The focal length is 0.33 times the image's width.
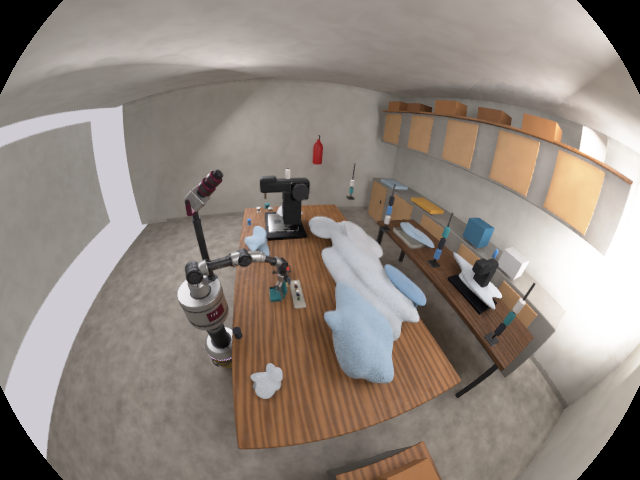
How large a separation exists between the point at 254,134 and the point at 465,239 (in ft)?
13.737

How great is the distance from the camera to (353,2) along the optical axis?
72.6cm

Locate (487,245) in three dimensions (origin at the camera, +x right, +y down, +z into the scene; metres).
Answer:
(2.330, 0.077, 2.305)

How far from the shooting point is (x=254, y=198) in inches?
179.28

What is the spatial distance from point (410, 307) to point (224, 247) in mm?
3194

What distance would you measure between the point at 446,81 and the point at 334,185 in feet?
11.004

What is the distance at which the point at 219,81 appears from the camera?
9.803 ft

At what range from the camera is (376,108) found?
4.069 m

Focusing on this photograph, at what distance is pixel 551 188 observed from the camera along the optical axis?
1.115m

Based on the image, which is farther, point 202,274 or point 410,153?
point 410,153

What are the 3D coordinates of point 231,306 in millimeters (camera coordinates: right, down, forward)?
(-1121, 842, 2434)

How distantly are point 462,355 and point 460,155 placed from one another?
258.0 centimetres

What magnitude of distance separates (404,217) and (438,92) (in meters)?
2.426

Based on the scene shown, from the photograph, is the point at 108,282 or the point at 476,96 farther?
the point at 108,282

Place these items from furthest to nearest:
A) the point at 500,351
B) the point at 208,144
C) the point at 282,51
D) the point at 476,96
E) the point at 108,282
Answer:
the point at 208,144
the point at 108,282
the point at 476,96
the point at 282,51
the point at 500,351

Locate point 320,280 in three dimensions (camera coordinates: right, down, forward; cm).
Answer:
(0.4, 36.1, 186.7)

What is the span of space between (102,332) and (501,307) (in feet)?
15.870

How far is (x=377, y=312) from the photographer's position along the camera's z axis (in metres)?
1.349

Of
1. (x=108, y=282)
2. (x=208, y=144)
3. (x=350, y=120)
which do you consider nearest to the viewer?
(x=108, y=282)

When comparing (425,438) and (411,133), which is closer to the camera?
(425,438)

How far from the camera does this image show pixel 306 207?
10.667ft

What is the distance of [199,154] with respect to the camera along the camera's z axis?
369.4 centimetres

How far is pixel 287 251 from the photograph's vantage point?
2.215 m
